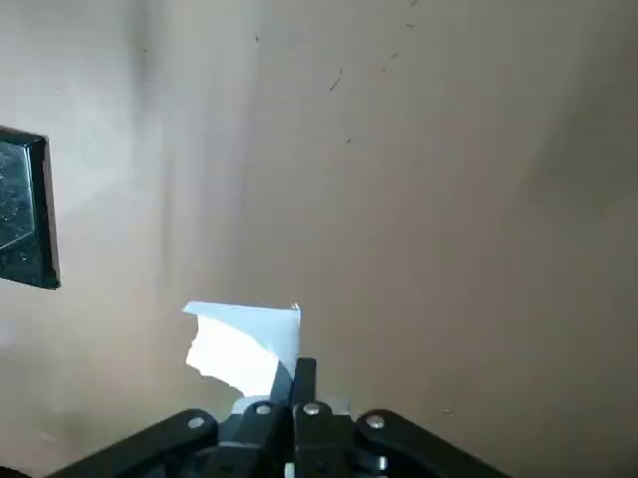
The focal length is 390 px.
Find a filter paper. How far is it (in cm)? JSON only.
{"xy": [245, 344], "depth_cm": 17.6}
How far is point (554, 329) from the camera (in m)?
0.47
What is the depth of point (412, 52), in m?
0.36
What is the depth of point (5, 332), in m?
0.57
